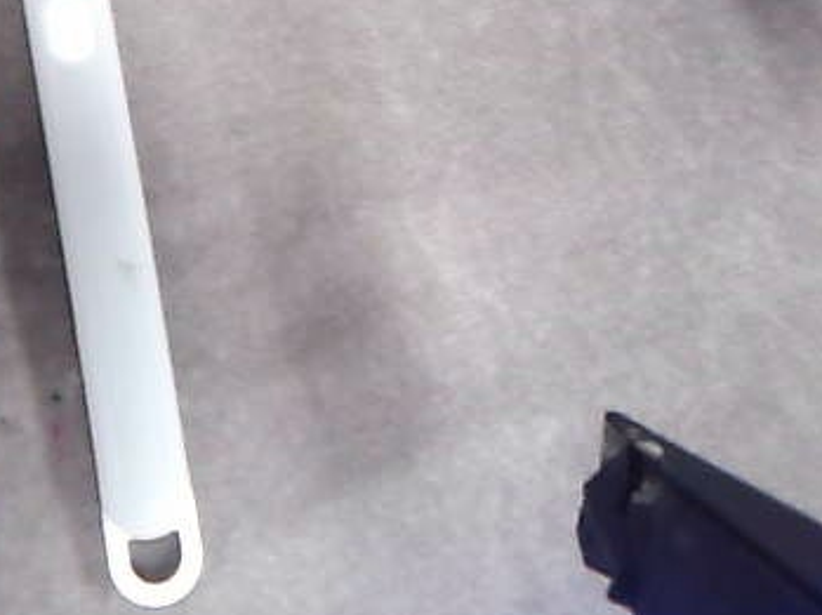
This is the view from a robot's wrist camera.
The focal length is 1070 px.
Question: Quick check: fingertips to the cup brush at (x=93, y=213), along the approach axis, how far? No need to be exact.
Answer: Around 11 centimetres to go.

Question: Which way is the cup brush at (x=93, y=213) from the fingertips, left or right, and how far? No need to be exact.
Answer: 4 centimetres left to line up with the cup brush at (x=93, y=213).

